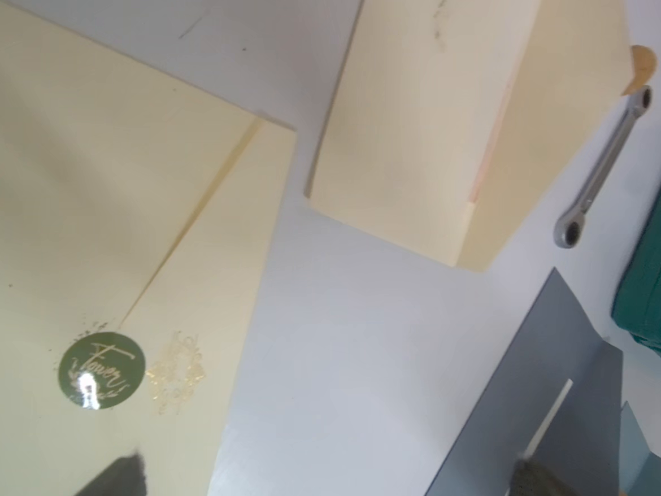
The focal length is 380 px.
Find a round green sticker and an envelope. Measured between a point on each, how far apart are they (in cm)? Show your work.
Round green sticker: pixel (101, 370), depth: about 15.5 cm
Envelope: pixel (117, 179), depth: about 14.6 cm
Difference in the image plane: about 7.2 cm
Depth difference = 15.5 - 14.6 = 0.9 cm
Straight-line distance = sqrt(difference in the image plane^2 + depth difference^2) = sqrt(7.2^2 + 0.9^2) = 7.3 cm
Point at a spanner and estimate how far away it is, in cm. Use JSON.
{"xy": [573, 221], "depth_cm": 27.6}
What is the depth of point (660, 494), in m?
0.411
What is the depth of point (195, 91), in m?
0.153
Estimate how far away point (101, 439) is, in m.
0.159
